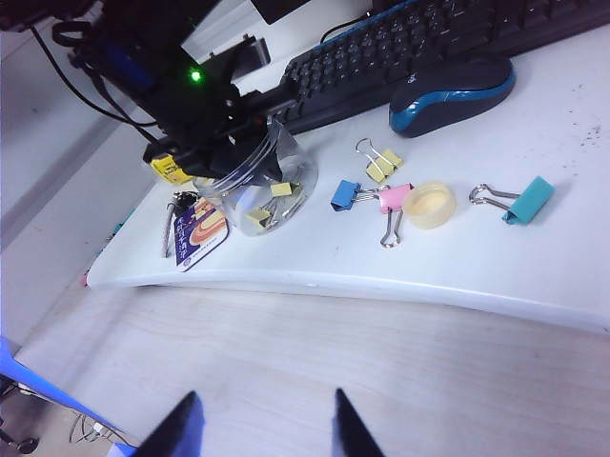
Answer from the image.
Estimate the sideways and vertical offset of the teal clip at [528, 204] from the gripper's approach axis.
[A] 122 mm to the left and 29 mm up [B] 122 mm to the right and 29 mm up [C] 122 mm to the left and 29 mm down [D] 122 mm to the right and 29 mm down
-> D
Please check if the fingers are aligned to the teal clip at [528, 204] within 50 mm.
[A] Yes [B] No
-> B
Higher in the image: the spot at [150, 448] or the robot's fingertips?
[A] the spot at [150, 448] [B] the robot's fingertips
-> B
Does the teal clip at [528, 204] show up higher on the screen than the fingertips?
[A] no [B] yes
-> B
